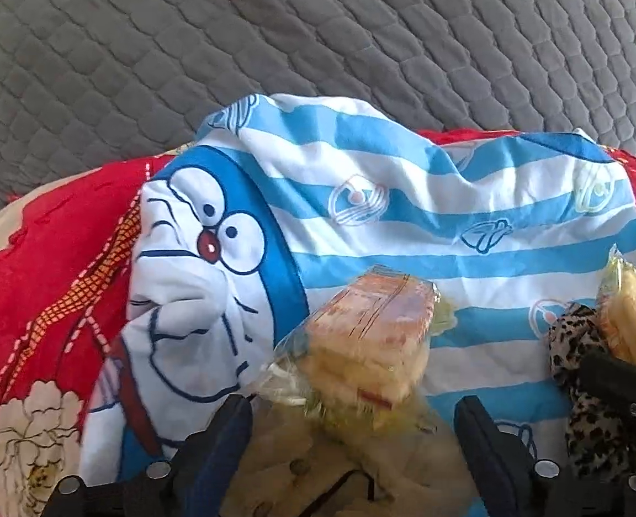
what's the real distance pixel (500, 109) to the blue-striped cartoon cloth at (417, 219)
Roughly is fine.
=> 14 inches.
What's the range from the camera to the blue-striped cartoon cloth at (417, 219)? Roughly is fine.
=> 7 inches.
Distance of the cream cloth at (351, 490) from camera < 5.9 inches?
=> Yes.
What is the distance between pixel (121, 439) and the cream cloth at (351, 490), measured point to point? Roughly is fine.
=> 3 inches.
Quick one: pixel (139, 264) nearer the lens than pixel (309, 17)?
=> Yes.
